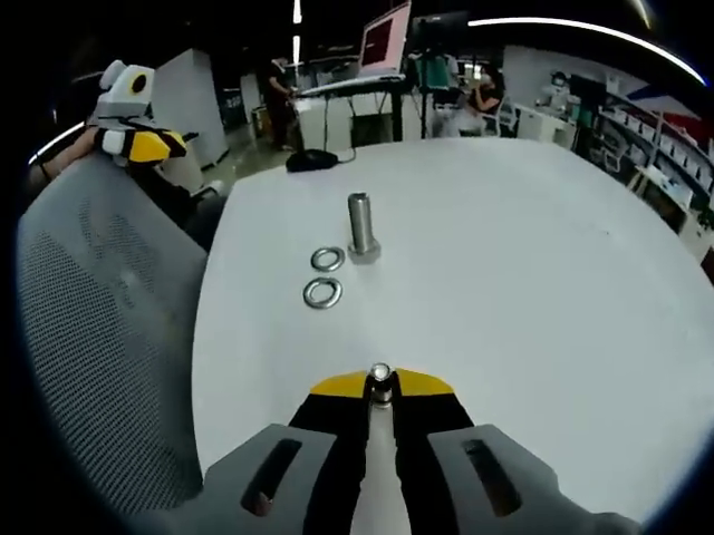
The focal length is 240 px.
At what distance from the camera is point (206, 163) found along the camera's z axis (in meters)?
2.887

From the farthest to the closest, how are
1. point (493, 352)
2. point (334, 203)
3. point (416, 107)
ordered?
point (416, 107) > point (334, 203) > point (493, 352)

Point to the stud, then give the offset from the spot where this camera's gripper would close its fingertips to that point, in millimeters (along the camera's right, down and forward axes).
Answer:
(359, 226), offset (-23, -91, 83)

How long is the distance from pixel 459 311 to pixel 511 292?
0.060 metres

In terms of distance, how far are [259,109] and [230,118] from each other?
2.466 ft

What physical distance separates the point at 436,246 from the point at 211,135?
4.424 metres

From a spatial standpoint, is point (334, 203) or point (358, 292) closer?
point (358, 292)

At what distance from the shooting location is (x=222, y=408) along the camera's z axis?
0.130 metres

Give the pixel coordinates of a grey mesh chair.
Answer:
[100,334]

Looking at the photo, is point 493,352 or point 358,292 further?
point 358,292

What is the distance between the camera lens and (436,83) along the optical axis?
1.384 meters

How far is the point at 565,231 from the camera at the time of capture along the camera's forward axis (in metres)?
0.260

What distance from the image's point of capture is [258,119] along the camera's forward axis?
143.37 inches

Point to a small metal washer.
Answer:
(380, 378)

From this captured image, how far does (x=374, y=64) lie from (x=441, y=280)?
721 mm

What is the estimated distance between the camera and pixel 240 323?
0.188 meters

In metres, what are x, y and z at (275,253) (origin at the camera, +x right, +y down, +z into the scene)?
(-0.113, -0.014, 0.256)

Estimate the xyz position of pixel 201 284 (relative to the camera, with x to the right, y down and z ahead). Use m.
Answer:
(-0.218, 0.024, 0.241)

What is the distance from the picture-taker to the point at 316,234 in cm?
27.5

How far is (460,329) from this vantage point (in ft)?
0.574
